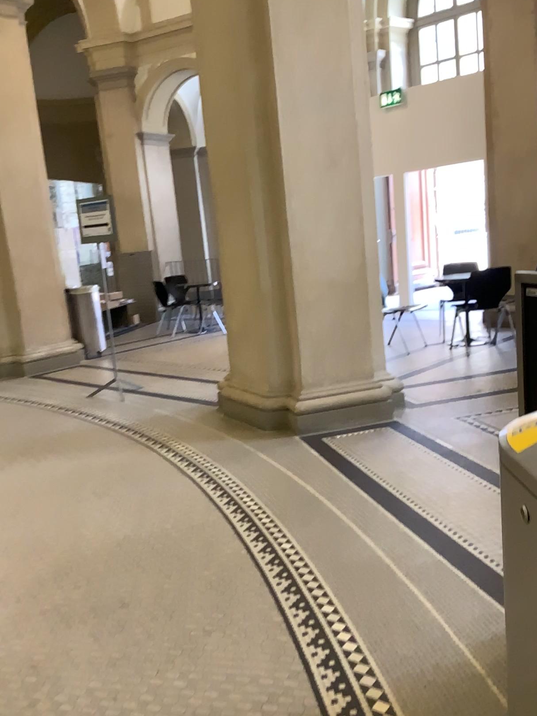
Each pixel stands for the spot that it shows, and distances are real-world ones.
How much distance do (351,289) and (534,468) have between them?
3.74m

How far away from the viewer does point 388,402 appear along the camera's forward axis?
4.95 meters

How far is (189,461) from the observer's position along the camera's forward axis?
446 centimetres

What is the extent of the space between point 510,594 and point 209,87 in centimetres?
440

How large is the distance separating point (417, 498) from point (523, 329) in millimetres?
1614

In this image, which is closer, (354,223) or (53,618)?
(53,618)

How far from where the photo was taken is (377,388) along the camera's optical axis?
194 inches

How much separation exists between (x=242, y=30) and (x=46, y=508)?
3.21 m

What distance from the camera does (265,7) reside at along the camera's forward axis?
4401 mm

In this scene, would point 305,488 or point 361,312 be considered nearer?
point 305,488

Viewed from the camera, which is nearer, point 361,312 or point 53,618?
point 53,618

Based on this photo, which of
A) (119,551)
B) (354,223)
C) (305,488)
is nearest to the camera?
(119,551)

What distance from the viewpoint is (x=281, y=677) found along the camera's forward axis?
223cm

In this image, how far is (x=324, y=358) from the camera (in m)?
4.84

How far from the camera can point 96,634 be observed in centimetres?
256

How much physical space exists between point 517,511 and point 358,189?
386 cm

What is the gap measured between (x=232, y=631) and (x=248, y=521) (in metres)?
0.95

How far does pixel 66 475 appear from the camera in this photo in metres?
4.38

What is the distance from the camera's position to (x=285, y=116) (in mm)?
4595

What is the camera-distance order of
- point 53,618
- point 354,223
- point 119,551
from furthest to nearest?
point 354,223 > point 119,551 > point 53,618

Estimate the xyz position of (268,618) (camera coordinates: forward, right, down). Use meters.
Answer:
(2.58, 0.00, 0.95)

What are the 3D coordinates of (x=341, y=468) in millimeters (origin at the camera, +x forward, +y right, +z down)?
(4103, 424, 642)

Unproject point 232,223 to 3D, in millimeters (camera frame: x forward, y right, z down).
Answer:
(4946, -253, -942)
